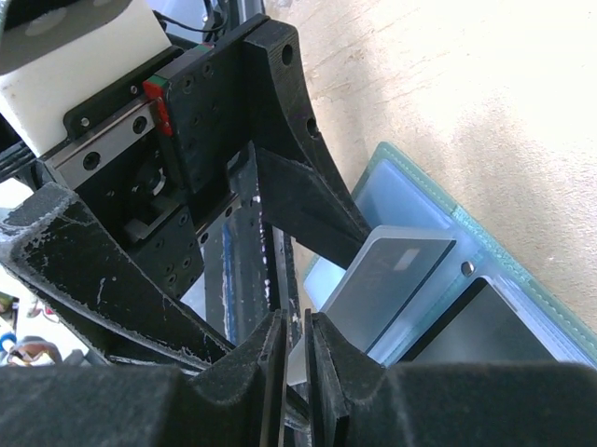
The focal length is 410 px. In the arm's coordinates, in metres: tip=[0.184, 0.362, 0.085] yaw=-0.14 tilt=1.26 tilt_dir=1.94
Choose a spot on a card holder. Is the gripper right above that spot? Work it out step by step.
Card holder: pixel (399, 197)
Going straight down, the gripper lands at: (416, 327)
Gap right in the picture ≈ 0.000 m
Gap up in the picture ≈ 0.061 m
Picture right, in the arm's axes = (cos(yaw), sin(yaw)) = (cos(-0.14), sin(-0.14)) = (0.990, -0.140)
Picture up, in the arm's axes = (-sin(yaw), cos(yaw)) = (0.140, 0.990)
Move = gap right × picture right + gap up × picture up = 0.000 × (0.990, -0.140) + 0.061 × (0.140, 0.990) = (0.009, 0.060) m
New position = tip + move = (0.184, 0.362) + (0.009, 0.060) = (0.193, 0.422) m
Length of the move = √(0.009² + 0.060²) = 0.061 m
Lined up (within 0.02 m)? 0.061 ≥ 0.02, so no
